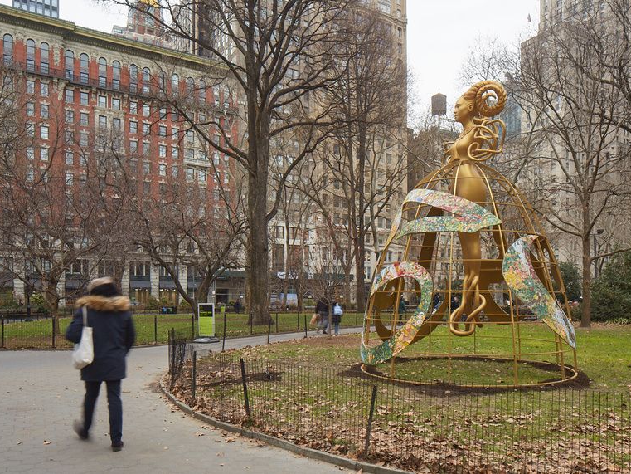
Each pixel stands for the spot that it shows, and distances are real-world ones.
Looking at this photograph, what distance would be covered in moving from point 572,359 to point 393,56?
2408cm

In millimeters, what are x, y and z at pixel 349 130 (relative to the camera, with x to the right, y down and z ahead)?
(1571, -4900, 27047)

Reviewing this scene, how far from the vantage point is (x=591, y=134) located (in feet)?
76.8

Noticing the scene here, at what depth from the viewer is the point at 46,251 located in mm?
21450

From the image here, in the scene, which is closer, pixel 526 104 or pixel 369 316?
pixel 369 316

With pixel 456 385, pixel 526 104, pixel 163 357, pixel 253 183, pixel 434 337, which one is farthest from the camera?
pixel 526 104

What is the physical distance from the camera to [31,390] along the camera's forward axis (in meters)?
11.6

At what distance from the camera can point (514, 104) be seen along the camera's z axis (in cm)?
3584

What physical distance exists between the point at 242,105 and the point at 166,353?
26182mm

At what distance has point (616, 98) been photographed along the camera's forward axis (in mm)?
23528

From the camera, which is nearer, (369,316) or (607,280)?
(369,316)

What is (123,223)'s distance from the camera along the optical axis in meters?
24.4

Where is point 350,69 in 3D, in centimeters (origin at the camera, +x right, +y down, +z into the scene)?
(195, -936, 3273)

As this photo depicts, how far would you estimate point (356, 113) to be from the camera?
30463 mm

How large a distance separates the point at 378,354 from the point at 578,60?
1796 cm

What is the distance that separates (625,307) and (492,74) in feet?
41.0

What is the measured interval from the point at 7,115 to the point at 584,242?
2224 centimetres

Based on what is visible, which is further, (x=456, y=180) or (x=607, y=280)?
(x=607, y=280)

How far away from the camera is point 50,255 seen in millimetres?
21919

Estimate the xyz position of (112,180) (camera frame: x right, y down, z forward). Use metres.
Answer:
(-12.03, -3.34, 34.85)

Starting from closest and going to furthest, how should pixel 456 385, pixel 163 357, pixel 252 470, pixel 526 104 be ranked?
pixel 252 470
pixel 456 385
pixel 163 357
pixel 526 104

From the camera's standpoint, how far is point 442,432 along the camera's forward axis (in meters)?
7.61

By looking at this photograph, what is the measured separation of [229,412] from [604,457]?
17.1 feet
